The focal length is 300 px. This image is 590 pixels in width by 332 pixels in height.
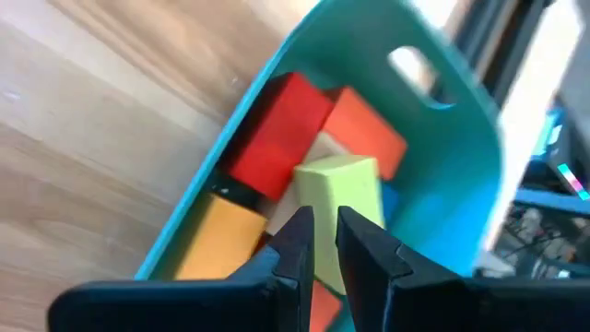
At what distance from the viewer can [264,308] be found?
36 millimetres

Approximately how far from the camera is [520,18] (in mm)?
274

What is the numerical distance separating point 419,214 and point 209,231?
12.7 centimetres

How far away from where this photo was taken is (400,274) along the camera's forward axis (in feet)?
0.197

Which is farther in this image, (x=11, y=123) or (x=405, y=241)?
(x=405, y=241)

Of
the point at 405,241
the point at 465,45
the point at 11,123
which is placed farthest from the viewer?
the point at 465,45

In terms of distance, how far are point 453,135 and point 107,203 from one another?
18.2 centimetres

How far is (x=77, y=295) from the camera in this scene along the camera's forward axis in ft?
0.118

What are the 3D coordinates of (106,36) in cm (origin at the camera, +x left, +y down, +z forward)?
(8.8, -5.9, 13.4)

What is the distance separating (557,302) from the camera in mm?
36

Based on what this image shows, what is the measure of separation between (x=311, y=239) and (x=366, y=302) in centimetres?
2.1

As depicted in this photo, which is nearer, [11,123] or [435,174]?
[11,123]

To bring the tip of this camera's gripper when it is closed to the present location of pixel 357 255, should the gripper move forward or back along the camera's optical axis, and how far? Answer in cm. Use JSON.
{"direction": "back", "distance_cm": 3.0}

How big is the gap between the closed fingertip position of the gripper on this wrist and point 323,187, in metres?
0.023

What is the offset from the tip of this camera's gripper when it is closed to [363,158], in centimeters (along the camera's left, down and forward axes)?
(-2.0, -2.3, 3.4)

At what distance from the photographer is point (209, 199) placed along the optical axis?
0.443 ft

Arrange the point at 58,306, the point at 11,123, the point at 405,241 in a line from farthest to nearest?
the point at 405,241 → the point at 11,123 → the point at 58,306

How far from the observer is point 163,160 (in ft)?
0.500

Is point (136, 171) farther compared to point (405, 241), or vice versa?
point (405, 241)

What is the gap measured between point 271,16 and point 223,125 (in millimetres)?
69

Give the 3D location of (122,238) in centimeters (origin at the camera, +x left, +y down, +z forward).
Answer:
(8.8, 3.5, 14.7)

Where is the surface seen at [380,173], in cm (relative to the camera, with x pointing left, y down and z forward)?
(-4.8, 0.4, 18.1)

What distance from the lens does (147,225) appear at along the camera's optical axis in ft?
0.498

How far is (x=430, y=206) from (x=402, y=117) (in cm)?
5.8

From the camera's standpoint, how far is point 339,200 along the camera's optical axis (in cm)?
13.1

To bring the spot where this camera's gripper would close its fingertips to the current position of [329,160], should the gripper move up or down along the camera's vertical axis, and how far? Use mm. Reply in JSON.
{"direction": "up", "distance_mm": 22}

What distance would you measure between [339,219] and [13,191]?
0.136m
